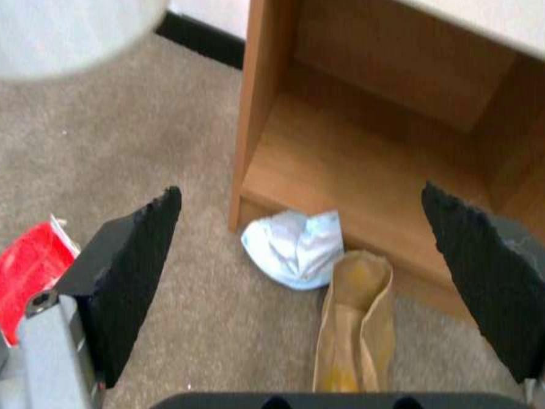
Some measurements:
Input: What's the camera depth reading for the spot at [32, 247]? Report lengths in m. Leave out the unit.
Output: 0.327
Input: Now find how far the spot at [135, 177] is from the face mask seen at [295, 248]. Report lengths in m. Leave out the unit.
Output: 0.258
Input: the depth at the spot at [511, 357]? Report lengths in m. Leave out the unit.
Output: 0.081
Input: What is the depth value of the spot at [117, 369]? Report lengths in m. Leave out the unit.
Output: 0.081
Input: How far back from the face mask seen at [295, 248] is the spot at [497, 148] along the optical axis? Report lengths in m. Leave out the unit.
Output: 0.092
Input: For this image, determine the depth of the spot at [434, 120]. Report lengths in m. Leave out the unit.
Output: 0.569
